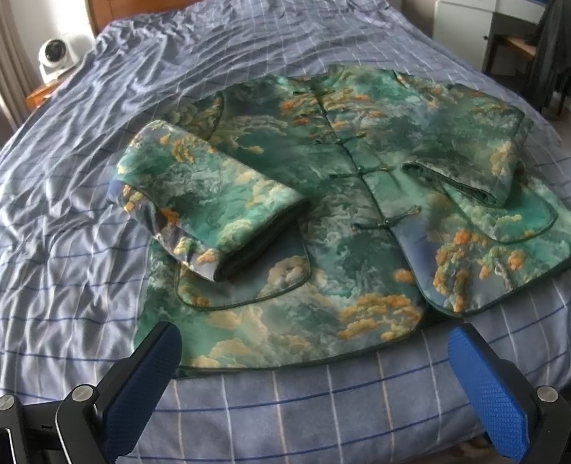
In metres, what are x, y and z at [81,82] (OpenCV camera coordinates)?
(-0.801, -0.570, 0.937)

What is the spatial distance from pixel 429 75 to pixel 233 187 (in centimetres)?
59.9

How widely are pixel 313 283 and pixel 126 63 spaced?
117.1 cm

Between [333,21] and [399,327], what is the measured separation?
4.064 feet

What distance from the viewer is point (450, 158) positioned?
0.40m

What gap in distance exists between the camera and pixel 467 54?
57.63 inches

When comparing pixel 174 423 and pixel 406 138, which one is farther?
pixel 406 138

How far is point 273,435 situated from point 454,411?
6.55 inches

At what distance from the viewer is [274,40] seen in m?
0.94

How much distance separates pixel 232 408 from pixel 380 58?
86.4 centimetres

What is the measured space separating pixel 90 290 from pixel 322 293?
282 mm

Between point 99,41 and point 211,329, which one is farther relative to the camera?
point 99,41

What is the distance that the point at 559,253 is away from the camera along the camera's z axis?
0.26 metres

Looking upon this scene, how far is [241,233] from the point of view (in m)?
0.33

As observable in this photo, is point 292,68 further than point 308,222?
Yes

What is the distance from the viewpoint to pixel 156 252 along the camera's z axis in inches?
13.87

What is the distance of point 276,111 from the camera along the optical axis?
0.54 metres

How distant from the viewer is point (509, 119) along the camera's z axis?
0.40 metres

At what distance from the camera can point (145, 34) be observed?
118.0 cm

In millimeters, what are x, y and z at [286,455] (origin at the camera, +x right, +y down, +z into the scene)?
(-3, 195, 228)

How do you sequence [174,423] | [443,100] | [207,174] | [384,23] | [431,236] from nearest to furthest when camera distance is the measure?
[174,423]
[431,236]
[207,174]
[443,100]
[384,23]

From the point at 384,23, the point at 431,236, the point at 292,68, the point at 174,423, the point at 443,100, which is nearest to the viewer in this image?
the point at 174,423

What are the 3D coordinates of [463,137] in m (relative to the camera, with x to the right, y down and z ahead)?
(0.276, -0.150, 0.426)
